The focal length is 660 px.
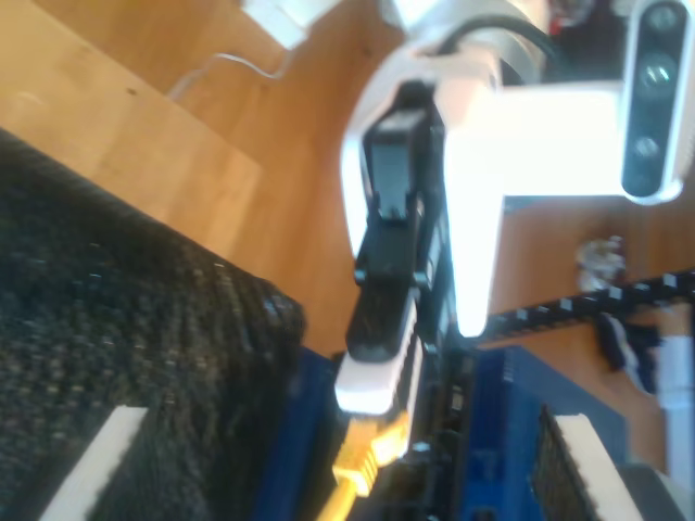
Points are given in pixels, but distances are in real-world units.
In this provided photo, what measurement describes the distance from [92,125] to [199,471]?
14.86 inches

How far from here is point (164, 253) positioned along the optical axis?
2.009ft

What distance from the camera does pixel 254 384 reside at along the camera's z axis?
657mm

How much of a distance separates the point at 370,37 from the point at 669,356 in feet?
5.51

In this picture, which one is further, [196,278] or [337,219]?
[337,219]

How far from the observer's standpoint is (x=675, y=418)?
249.4 centimetres

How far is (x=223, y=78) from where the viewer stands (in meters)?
1.94

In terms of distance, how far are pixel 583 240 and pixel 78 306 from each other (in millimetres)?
2691

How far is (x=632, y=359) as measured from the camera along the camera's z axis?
2.65m

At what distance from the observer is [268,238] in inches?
75.75

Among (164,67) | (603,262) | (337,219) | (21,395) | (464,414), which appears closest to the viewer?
(21,395)

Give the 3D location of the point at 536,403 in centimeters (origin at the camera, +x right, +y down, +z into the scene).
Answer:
(16.5, 13.2, 60.4)

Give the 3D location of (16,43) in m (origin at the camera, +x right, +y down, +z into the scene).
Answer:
(-0.339, -0.215, 0.667)

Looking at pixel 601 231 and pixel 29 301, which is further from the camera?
pixel 601 231

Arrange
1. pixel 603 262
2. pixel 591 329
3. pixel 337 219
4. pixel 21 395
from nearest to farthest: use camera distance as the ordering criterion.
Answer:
1. pixel 21 395
2. pixel 337 219
3. pixel 591 329
4. pixel 603 262

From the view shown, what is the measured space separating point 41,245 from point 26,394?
117 mm

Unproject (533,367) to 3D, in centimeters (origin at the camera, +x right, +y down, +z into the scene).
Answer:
(16.5, 10.2, 61.6)

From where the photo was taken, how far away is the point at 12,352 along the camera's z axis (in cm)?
51.0

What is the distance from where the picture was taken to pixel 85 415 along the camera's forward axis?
21.22 inches

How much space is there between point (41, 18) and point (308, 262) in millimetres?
1357

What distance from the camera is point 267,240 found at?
6.295ft

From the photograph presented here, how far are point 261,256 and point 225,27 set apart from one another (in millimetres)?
704

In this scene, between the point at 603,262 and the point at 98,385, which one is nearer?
the point at 98,385
